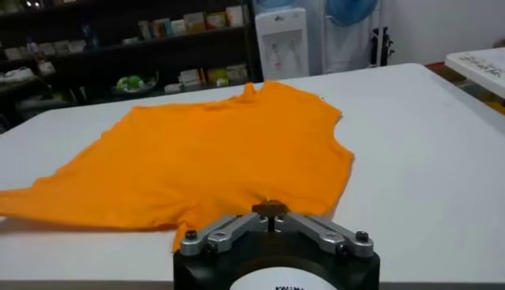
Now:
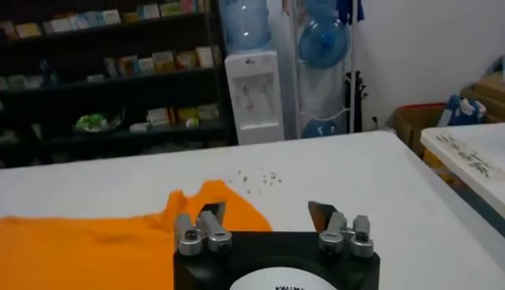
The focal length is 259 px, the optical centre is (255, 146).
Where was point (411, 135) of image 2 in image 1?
hidden
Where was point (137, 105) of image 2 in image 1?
[170, 68]
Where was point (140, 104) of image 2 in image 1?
[173, 66]
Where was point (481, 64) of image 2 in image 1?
out of view
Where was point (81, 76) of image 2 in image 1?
[118, 39]
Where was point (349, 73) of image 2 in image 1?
[376, 30]
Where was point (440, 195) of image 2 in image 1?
[458, 98]
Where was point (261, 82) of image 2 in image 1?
[290, 39]
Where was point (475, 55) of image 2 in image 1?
out of view
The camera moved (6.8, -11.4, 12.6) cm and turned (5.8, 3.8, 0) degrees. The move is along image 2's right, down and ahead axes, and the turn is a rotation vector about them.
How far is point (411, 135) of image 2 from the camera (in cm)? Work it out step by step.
Same point in image 1: hidden, so can't triangulate
Estimated depth ≈ 161.9 cm
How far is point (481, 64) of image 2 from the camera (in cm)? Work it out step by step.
Same point in image 1: out of view, so can't triangulate
Estimated depth ≈ 173.6 cm
